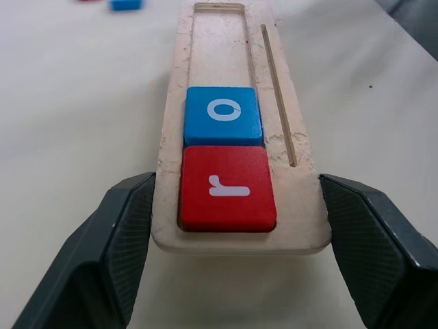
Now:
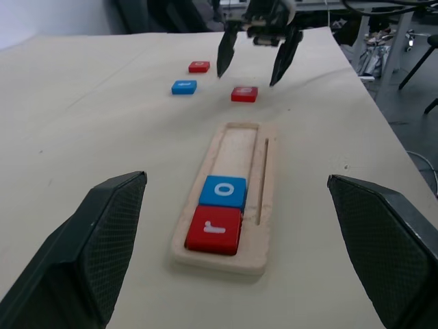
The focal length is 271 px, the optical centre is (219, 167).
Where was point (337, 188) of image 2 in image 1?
on the gripper
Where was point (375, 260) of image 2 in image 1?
on the gripper
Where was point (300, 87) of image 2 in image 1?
out of view
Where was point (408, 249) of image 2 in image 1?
on the gripper
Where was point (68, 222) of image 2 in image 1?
on the gripper
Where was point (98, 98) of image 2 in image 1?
out of view
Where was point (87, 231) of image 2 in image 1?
on the gripper
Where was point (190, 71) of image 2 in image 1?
out of view
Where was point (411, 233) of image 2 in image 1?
on the gripper
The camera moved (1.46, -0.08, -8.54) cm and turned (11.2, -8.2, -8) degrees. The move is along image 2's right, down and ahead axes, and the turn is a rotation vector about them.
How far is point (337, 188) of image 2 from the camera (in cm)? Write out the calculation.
In image 1: it moves with the camera, so can't triangulate
Depth by eye ≈ 9.8 cm
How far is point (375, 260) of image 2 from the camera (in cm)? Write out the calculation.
In image 1: it moves with the camera, so can't triangulate
Depth by eye ≈ 7.3 cm
